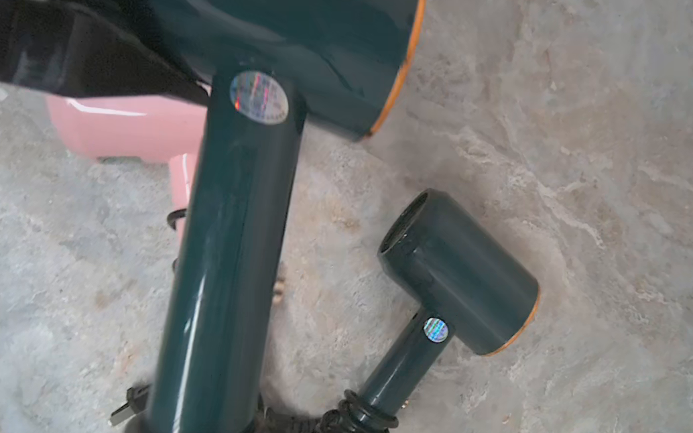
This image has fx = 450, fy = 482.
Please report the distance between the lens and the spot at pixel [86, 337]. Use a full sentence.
Relative to the camera, the spot at pixel [86, 337] sits at a depth of 0.348 m.
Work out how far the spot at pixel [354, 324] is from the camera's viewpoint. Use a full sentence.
Relative to the camera, the spot at pixel [354, 324] sits at a depth of 0.373 m.
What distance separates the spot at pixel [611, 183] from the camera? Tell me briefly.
The depth of the spot at pixel [611, 183] is 0.410 m.
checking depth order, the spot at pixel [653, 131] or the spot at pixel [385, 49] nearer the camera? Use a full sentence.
In the comparison between the spot at pixel [653, 131] and the spot at pixel [385, 49], the closer to the camera is the spot at pixel [385, 49].
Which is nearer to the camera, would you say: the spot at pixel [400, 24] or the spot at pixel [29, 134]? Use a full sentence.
When the spot at pixel [400, 24] and the spot at pixel [29, 134] are compared by distance to the camera, the closer is the spot at pixel [400, 24].
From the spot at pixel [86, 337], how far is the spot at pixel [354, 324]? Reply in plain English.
Straight-line distance, the spot at pixel [86, 337] to the spot at pixel [354, 324]: 0.191 m.
